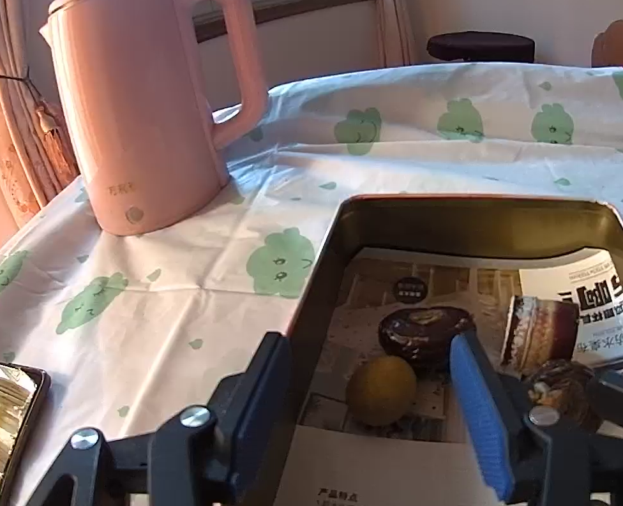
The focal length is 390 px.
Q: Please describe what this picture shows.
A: A two-fingered gripper is positioned over an open metal box containing a round yellowish-brown item and several dark items, on a table with a green-patterned white cloth and a pink kettle.
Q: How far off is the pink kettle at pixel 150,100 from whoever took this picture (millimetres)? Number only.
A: 277
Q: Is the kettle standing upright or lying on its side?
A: Standing upright
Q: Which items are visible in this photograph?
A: A pink kettle, a patterned tablecloth, a metal box holding several small items, a gripper, a curtain and a dark stool are visible.
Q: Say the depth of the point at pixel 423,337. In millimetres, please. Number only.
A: 148
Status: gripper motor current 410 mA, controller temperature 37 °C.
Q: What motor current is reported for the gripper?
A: 410 mA
